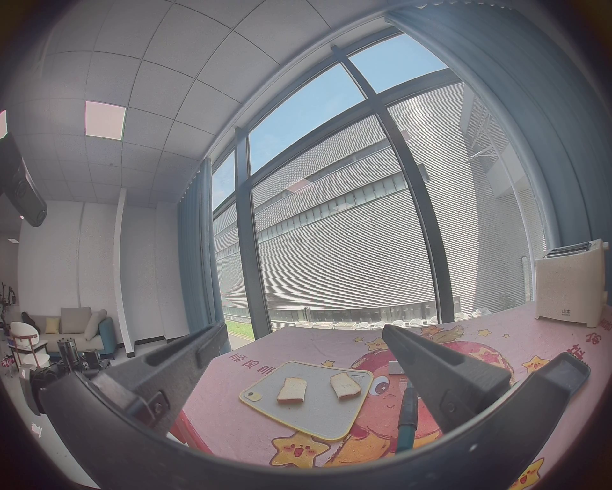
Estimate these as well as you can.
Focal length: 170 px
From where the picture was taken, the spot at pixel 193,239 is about 7 ft away.
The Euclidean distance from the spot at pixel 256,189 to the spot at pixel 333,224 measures 3 ft.
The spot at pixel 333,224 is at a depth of 4 ft.
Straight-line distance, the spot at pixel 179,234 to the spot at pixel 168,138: 6 ft.
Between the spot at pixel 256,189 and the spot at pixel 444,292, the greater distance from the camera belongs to the spot at pixel 256,189.
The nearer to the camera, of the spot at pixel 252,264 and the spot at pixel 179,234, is the spot at pixel 252,264.
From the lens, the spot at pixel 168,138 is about 5 ft away.
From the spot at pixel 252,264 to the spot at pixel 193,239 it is 4 ft.
